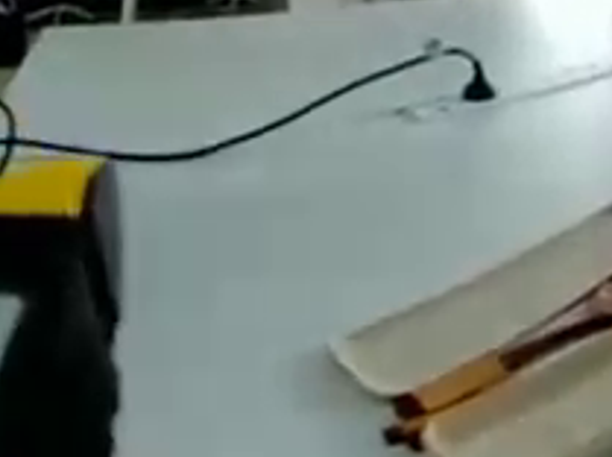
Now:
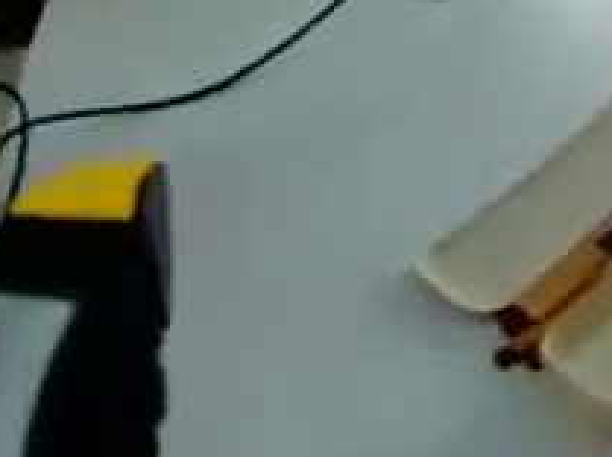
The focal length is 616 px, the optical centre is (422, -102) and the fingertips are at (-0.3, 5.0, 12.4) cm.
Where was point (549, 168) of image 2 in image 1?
[469, 289]
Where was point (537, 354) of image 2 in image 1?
[420, 438]
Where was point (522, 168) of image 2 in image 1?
[446, 285]
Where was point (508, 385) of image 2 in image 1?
out of view
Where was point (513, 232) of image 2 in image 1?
[424, 337]
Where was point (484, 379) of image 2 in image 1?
[370, 452]
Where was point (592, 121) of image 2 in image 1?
[521, 256]
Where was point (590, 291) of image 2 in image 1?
[479, 397]
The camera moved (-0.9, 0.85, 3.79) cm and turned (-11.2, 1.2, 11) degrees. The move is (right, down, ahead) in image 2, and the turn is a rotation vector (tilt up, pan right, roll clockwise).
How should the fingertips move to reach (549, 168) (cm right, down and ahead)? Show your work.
Same point in image 1: (469, 289)
Lens distortion: too large to triangulate
Depth by eye: about 30.5 cm
Right of the camera: about 6.8 cm
Down from the camera: about 14.6 cm
From the fingertips = (right, down, depth) - fingertips = (6.8, 14.6, 30.5) - (-0.3, 5.0, 12.4) = (7.1, 9.6, 18.1) cm
If I closed now, would that point be between the fingertips? no
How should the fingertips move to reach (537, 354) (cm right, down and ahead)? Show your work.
Same point in image 1: (420, 438)
Lens distortion: too large to triangulate
Depth by eye: about 18.8 cm
Right of the camera: about 4.5 cm
Down from the camera: about 17.8 cm
From the fingertips = (right, down, depth) - fingertips = (4.5, 17.8, 18.8) - (-0.3, 5.0, 12.4) = (4.8, 12.8, 6.4) cm
If I closed now, would that point be between the fingertips? no
